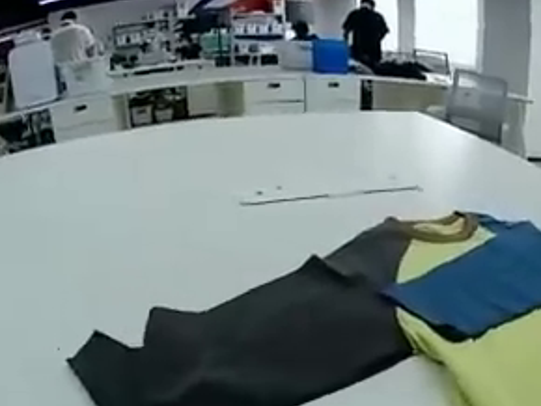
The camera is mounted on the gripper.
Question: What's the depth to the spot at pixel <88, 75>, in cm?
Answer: About 208.3 centimeters

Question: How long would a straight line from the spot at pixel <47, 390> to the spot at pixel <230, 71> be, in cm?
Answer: About 282.7 centimeters

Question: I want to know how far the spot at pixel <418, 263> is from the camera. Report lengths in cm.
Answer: About 39.2 centimeters

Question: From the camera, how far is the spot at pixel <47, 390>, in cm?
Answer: About 23.2 centimeters

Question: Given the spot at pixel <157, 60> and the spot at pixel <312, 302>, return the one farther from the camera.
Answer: The spot at pixel <157, 60>

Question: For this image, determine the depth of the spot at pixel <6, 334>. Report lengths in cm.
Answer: About 28.6 centimeters

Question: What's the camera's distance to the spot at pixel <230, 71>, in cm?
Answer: About 282.4 centimeters

